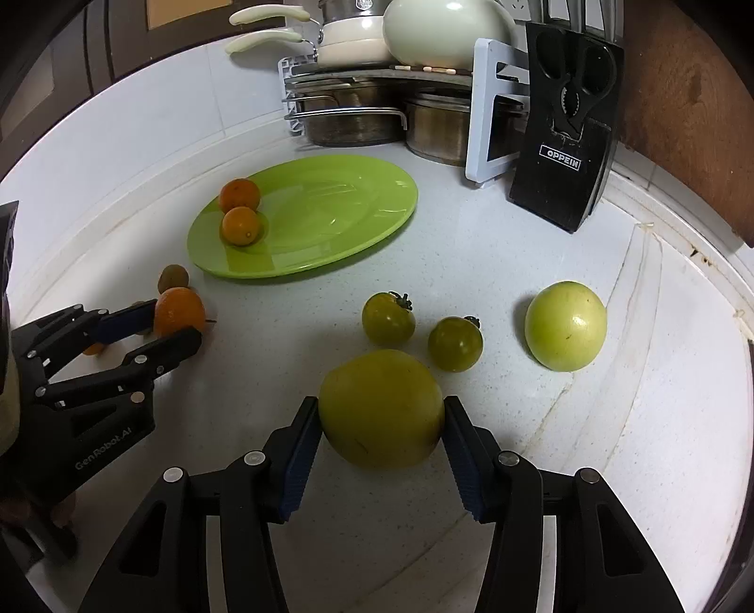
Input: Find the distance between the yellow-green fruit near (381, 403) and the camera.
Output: About 94 mm.
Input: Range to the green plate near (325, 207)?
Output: Roughly 253 mm from the viewpoint.
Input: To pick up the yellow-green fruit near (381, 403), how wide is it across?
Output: Somewhere near 45 mm.
